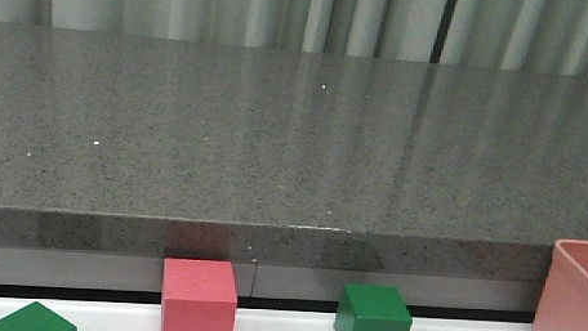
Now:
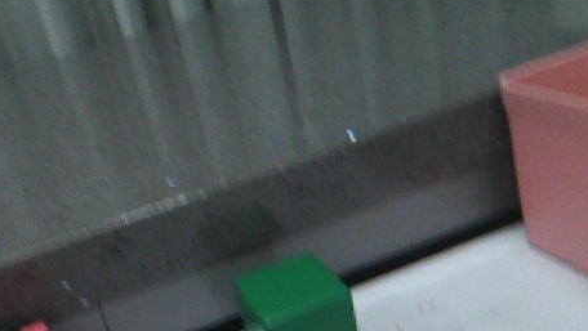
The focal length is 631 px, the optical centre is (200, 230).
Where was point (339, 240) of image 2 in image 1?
[414, 287]
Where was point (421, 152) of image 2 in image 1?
[488, 258]
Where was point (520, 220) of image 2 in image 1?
[531, 322]
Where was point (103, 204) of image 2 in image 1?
[286, 207]
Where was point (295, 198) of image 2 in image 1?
[400, 253]
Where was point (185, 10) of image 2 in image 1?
[358, 45]
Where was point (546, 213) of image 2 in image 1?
[545, 326]
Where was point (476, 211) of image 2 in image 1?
[505, 306]
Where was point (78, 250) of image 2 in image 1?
[266, 230]
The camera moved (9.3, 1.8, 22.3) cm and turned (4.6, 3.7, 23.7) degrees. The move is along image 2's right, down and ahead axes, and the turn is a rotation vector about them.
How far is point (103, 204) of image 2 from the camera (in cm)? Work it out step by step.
In image 1: (286, 207)
Lens distortion: small
Corrected for the turn = (286, 207) rotated by (-4.6, -3.7, -23.7) degrees = (240, 232)
Parallax in x = 240 − 103 = 137 px
Pixels from centre = 240 − 200 = 40 px
Depth = (focal length × move right − pixels from centre × move ahead) / parallax = (631 × 9.3 − 40 × 22.3) / 137 = (5868.3 − 892) / 137 = 4976.3 / 137 = 36.3 cm
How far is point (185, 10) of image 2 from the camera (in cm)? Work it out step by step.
In image 1: (358, 45)
Lens distortion: small
Corrected for the turn = (358, 45) rotated by (-4.6, -3.7, -23.7) degrees = (239, 61)
Parallax in x = 239 − 185 = 54 px
Pixels from centre = 239 − 200 = 39 px
Depth = (focal length × move right − pixels from centre × move ahead) / parallax = (631 × 9.3 − 39 × 22.3) / 54 = (5868.3 − 869.7) / 54 = 4998.6 / 54 = 92.6 cm
